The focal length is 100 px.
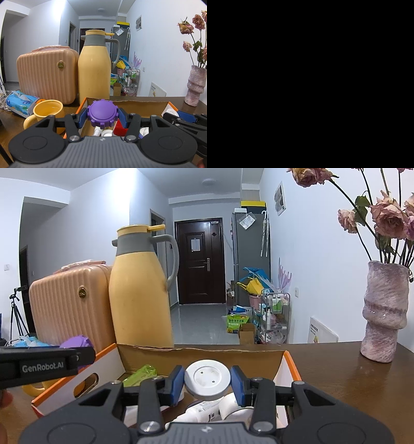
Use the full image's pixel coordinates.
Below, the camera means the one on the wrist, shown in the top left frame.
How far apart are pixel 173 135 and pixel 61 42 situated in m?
2.867

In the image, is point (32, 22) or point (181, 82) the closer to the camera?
point (181, 82)

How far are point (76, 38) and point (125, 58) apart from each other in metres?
2.556

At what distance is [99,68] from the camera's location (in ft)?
1.132

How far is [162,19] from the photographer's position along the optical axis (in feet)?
2.966

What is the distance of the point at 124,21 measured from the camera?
114.32 inches

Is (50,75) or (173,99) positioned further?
(173,99)

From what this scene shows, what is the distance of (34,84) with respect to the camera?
1.121ft

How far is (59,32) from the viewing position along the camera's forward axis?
2.132 m

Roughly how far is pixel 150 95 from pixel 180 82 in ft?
2.104

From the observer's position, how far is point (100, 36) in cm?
32.6

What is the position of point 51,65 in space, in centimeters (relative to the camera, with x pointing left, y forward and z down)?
(19.3, 32.1, -7.9)

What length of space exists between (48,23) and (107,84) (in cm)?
279.3

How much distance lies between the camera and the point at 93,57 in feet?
1.096

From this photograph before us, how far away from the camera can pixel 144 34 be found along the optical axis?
5.124 ft

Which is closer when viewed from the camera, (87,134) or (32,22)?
(87,134)

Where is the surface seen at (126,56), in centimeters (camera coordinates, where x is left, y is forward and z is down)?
(-72.0, 277.7, -91.9)
